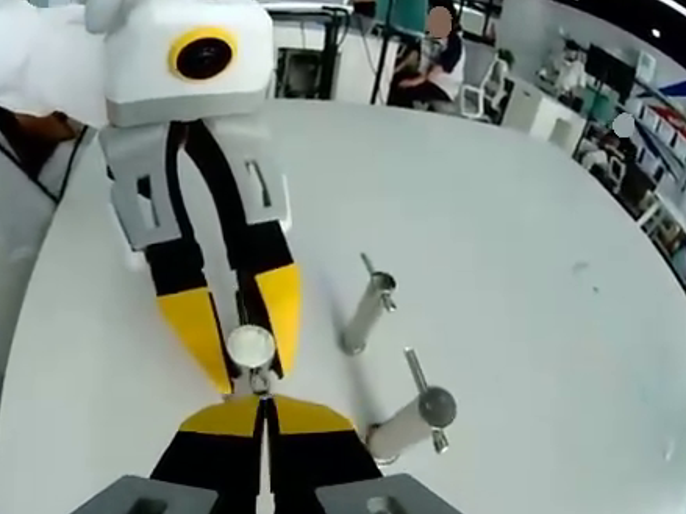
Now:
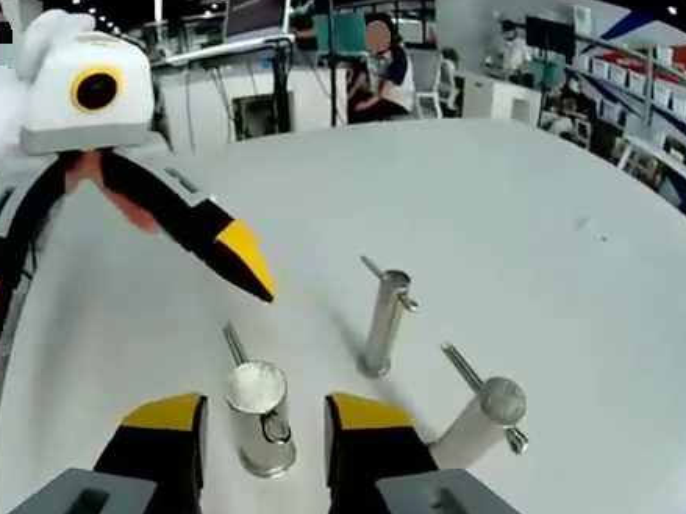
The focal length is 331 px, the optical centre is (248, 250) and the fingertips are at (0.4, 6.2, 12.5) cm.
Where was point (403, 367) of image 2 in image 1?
[373, 354]
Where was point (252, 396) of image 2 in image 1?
[247, 352]
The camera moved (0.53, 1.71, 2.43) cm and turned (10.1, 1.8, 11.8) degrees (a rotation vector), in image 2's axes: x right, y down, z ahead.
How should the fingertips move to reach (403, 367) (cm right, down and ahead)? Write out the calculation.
In image 1: (373, 354)
Lens distortion: too large to triangulate
Depth by eye ≈ 15.8 cm
Right of the camera ≈ 8.4 cm
Down from the camera ≈ 6.4 cm
From the fingertips = (right, down, depth) - fingertips = (8.4, 6.4, 15.8) - (0.4, 6.2, 12.5) = (8.0, 0.2, 3.3) cm
Between the fingers? no
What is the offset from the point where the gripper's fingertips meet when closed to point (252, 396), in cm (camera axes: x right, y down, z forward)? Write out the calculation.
In image 1: (247, 352)
Lens distortion: too large to triangulate
Depth by eye ≈ 9.0 cm
Right of the camera ≈ 0.1 cm
Down from the camera ≈ 4.3 cm
From the fingertips = (right, down, depth) - fingertips = (0.1, 4.3, 9.0) - (0.4, 6.2, 12.5) = (-0.3, -1.9, -3.5) cm
Between the fingers? no
